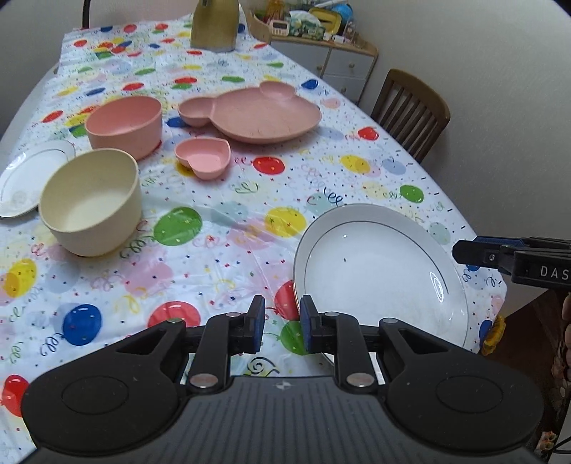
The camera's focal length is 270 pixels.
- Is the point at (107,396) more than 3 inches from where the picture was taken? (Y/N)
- N
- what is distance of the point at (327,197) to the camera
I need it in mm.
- 337 millimeters, roughly.
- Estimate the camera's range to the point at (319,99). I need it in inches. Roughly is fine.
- Somewhere near 20 inches.
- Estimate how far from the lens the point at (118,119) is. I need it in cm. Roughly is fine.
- The point at (118,119) sits about 31 centimeters away.
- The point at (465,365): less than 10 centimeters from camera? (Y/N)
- Y
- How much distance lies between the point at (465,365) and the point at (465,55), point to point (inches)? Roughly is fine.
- Around 46 inches, point to point.
